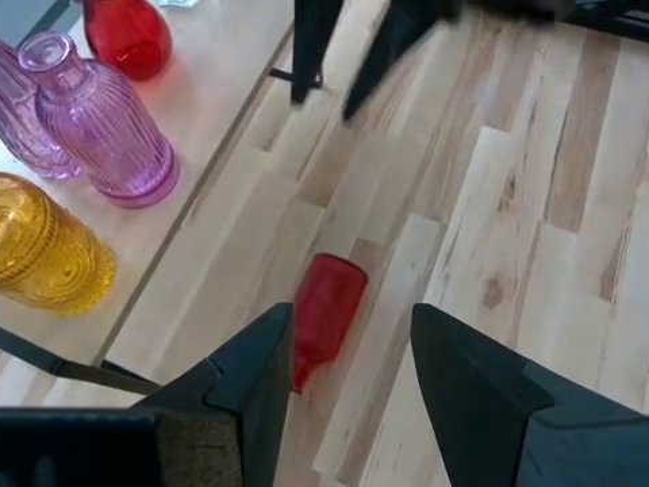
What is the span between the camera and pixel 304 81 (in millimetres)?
222

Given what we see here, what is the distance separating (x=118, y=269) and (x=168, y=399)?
289 millimetres

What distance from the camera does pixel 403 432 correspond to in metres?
0.405

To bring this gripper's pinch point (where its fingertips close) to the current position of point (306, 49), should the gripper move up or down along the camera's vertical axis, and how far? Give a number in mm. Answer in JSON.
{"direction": "up", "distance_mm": 115}

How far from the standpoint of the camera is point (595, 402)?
62mm

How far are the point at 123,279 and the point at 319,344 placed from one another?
181 mm

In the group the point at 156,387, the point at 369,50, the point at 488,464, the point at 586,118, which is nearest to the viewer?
the point at 488,464

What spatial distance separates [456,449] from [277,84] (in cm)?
54.8

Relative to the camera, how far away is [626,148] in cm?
51.5

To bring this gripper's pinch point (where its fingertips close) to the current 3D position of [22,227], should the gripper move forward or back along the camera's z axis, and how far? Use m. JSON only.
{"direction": "forward", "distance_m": 0.121}

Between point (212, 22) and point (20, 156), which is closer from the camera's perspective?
point (20, 156)

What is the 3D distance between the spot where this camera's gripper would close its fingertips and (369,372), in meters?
0.336

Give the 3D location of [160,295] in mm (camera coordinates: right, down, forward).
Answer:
(-174, 55, 461)

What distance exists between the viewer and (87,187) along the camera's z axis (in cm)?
34.4

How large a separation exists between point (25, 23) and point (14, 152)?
79.32 inches

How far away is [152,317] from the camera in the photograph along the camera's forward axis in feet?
1.484

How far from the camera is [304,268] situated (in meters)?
0.469

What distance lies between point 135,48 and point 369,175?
270 millimetres

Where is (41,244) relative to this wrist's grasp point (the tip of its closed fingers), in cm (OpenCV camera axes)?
(-16.7, -2.0, 13.1)

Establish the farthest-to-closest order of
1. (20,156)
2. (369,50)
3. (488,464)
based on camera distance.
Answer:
(20,156) → (369,50) → (488,464)

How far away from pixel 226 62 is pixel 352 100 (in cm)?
22.2

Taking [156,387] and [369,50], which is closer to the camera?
[369,50]

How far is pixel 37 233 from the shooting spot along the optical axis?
0.238 m

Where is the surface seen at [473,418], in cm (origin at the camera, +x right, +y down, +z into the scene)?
(2.5, 3.0, 7.4)

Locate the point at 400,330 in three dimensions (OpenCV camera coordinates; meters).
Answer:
(0.077, 0.088, 0.441)

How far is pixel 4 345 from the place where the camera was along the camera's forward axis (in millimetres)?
270

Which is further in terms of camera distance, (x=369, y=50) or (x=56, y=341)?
(x=56, y=341)
